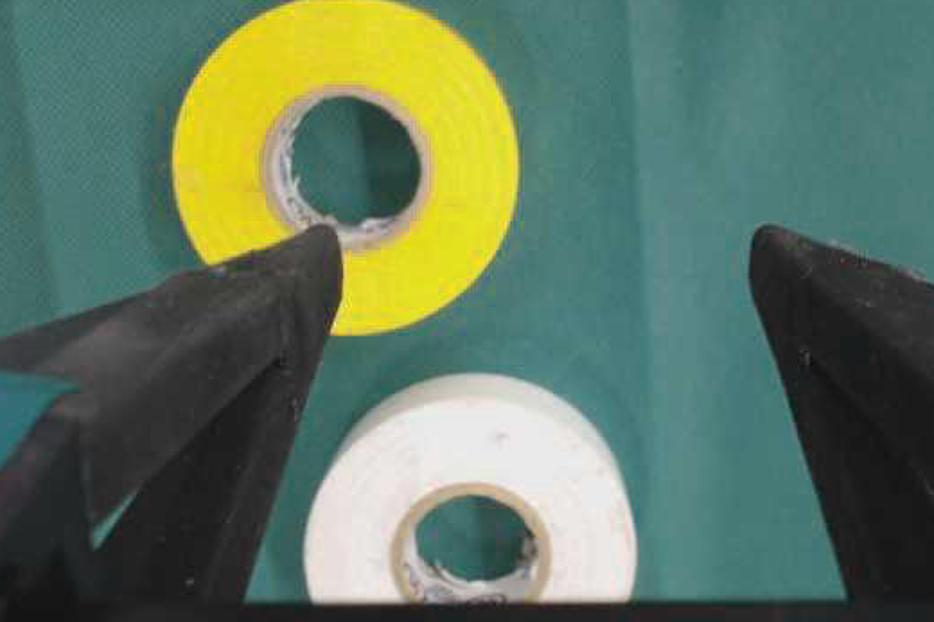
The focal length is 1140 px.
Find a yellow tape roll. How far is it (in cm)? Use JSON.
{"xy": [379, 51], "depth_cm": 24.7}
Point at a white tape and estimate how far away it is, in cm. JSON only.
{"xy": [471, 435], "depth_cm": 26.2}
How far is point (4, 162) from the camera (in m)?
0.268
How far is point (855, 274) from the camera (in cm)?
13.6
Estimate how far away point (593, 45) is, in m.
0.268
